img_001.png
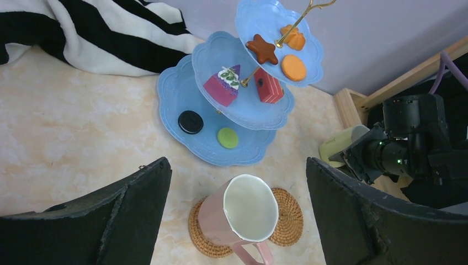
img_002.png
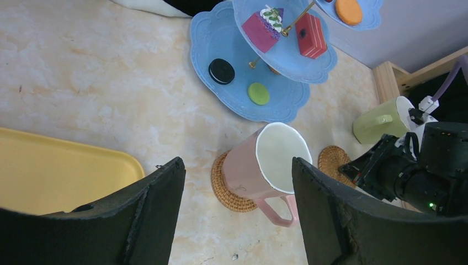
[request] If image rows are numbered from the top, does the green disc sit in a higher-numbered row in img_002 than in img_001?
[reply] no
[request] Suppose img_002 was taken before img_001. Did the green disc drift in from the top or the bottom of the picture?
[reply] the top
